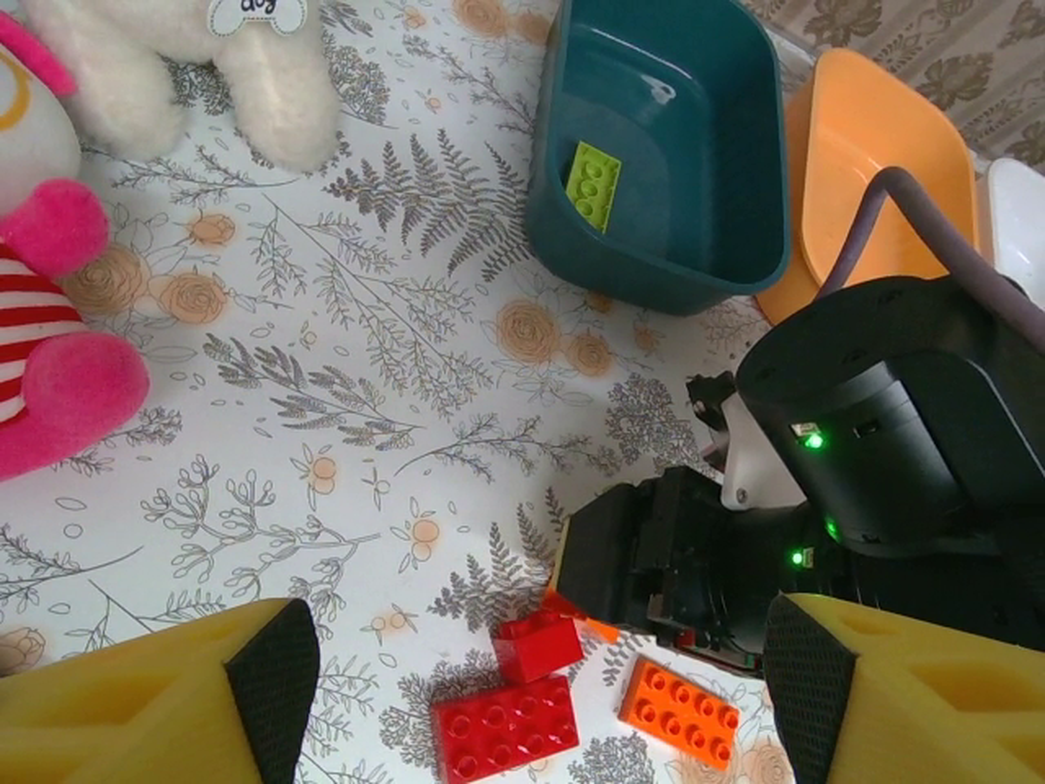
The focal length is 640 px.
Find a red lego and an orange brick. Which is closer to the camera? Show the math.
Red lego: at (498, 730), depth ≈ 28.1 cm
Orange brick: at (665, 706), depth ≈ 32.5 cm
Compare the depths: 28.1 < 32.5
Closer to the camera: red lego
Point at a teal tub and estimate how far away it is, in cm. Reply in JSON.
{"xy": [665, 85], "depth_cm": 48.2}
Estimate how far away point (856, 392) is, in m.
0.156
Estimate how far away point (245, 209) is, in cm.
33.0
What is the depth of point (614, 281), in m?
0.368
